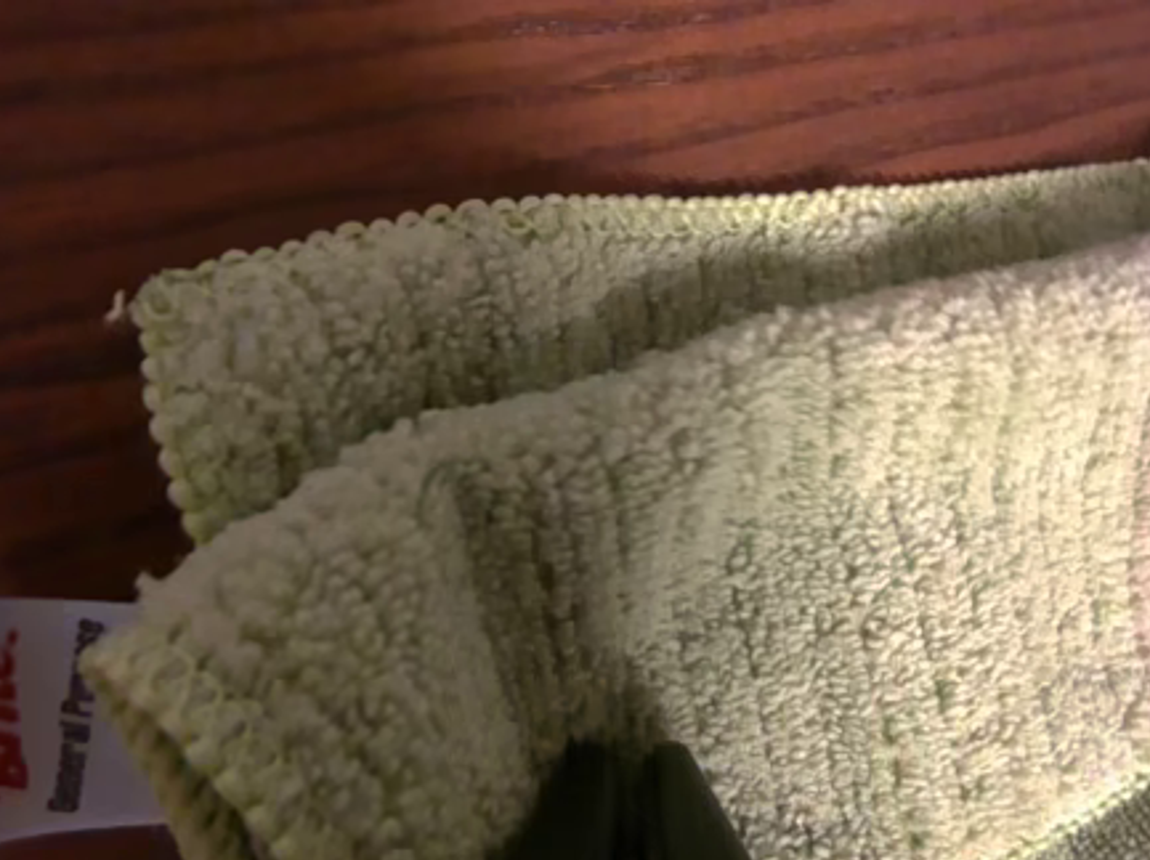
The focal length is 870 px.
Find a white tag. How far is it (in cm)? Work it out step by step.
Pixel: (17, 768)
Endpoints: (29, 601), (29, 834)
Apparent span = 834 - 601 = 233 px
True span ≈ 2.1 cm
Distance = focal length · true span / apparent span = 870 · 2.1 / 233 = 7.8 cm
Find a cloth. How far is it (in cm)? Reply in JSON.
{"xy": [920, 492], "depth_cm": 10.7}
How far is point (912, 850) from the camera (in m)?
0.107
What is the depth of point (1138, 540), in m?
0.125
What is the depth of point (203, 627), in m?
0.065
